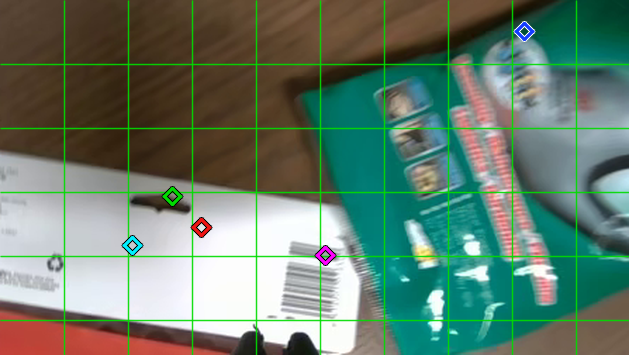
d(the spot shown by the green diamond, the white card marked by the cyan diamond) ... 0.030 metres
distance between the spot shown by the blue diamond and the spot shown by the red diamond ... 0.181 metres
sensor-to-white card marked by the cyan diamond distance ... 0.208 metres
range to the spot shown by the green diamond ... 0.217 metres
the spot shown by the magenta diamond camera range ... 0.219 metres
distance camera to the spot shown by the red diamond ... 0.213 metres
